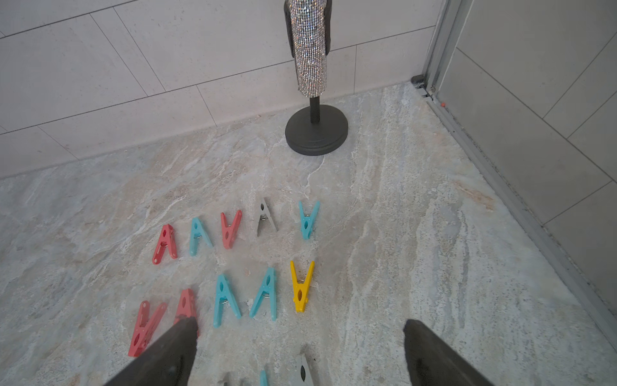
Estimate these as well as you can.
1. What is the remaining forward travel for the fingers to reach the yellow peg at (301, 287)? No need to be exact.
Approximately 12 centimetres.
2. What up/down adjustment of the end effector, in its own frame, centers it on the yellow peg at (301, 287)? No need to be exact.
10 centimetres down.
